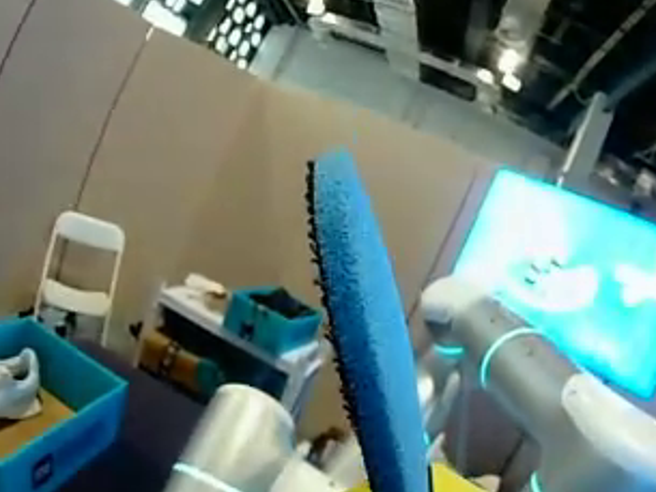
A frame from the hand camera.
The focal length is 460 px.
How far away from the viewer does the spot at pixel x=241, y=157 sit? The camera sees the spot at pixel x=241, y=157 at a depth of 2.82 meters.
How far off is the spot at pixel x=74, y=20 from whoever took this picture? Looking through the camera, the spot at pixel x=74, y=20 is about 1.84 meters away.
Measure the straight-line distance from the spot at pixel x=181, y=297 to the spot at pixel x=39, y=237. The direct distance between the spot at pixel x=181, y=297 and the spot at pixel x=39, y=237 works out to 1.01 meters.
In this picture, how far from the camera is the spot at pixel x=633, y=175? Along the camera's viewing axis, the spot at pixel x=633, y=175 is 6.36 meters out.
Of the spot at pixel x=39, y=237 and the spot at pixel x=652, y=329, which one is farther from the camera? Checking the spot at pixel x=652, y=329 against the spot at pixel x=39, y=237, the farther from the camera turns out to be the spot at pixel x=39, y=237.
